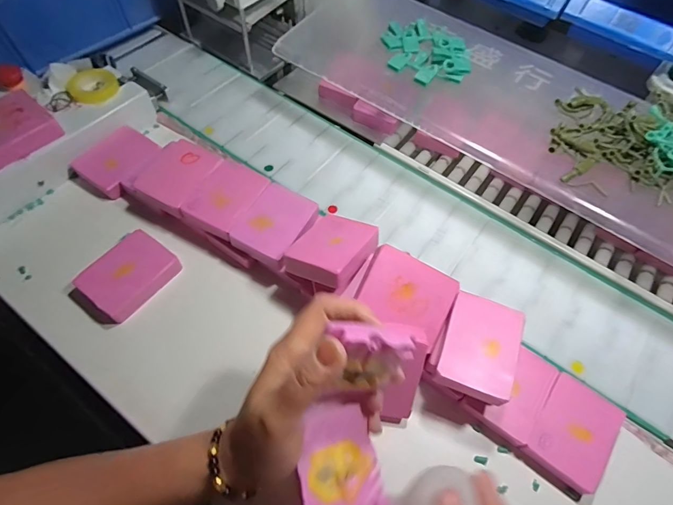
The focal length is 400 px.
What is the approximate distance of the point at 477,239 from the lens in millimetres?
426

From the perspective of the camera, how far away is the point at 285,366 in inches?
9.03

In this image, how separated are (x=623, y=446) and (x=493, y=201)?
0.900 ft

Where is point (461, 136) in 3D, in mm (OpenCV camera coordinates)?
(160, -147, 501)

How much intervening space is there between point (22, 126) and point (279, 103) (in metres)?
0.277

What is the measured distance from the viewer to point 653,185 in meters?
0.341

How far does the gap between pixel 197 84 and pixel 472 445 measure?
21.03 inches

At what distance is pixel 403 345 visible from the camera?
226 millimetres

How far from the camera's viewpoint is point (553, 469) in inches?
12.00

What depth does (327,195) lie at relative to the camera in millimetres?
449

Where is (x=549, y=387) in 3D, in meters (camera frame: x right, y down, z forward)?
(0.185, 0.118, 0.335)

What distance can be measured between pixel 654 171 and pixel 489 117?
0.198 m

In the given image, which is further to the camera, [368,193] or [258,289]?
[368,193]

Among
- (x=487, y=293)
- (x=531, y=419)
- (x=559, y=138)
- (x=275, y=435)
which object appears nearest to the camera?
(x=275, y=435)

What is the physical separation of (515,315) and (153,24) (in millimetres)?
655

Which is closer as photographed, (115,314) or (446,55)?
(115,314)

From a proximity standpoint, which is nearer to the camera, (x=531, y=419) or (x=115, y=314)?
(x=531, y=419)

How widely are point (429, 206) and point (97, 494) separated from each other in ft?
1.256

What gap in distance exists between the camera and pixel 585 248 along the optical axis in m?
0.439

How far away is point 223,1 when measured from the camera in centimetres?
48.1

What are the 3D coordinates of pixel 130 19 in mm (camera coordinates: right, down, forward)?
(-297, -337, 590)

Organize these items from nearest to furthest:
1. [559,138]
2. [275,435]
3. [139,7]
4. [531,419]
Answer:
1. [275,435]
2. [531,419]
3. [559,138]
4. [139,7]

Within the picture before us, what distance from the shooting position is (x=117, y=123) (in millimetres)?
468
